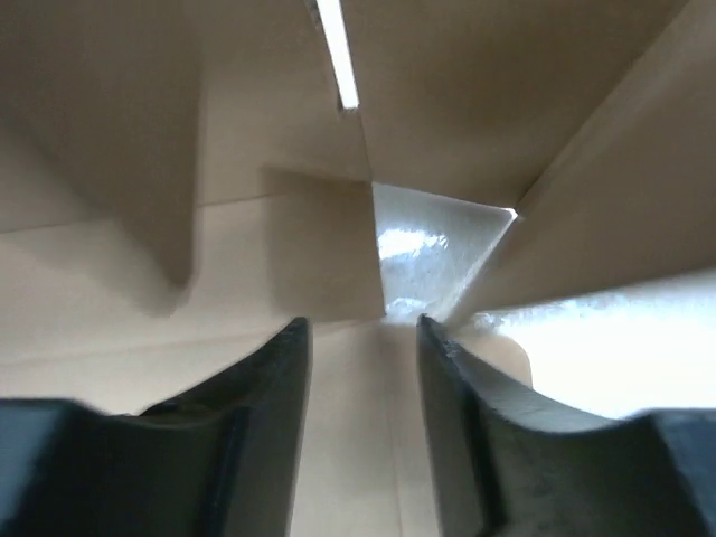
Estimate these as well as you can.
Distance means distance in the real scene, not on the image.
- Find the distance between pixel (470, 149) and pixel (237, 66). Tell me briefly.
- Close to 3.2 in.
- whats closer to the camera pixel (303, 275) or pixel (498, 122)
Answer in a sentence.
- Pixel (498, 122) is closer.
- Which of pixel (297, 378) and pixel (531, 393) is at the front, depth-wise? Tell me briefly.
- Pixel (531, 393).
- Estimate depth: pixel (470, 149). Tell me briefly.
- Roughly 6.1 in from the viewpoint.
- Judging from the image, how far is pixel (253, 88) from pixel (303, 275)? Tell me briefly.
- Straight line: 3.4 in.
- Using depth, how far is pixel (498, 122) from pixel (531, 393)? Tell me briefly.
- Roughly 3.6 in.
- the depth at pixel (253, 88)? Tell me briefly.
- 4.9 in from the camera.
